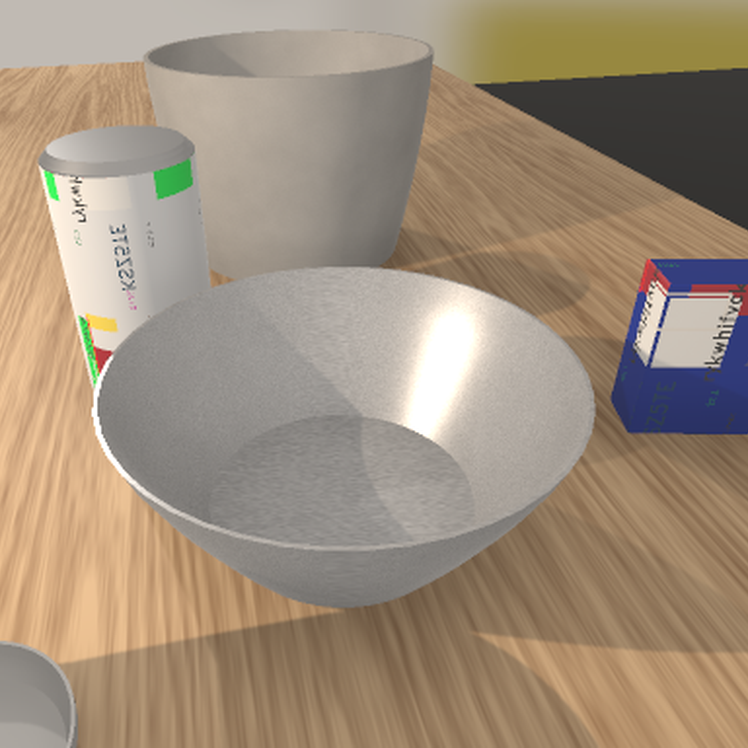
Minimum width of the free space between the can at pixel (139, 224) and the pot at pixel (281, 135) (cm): 7 centimeters
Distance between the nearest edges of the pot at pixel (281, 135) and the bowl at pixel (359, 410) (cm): 11 centimeters
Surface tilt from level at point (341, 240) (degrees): 79°
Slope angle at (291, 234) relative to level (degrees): 80°
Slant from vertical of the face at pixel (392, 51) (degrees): 3°
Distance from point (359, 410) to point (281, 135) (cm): 17 centimeters
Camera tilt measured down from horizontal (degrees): 33°
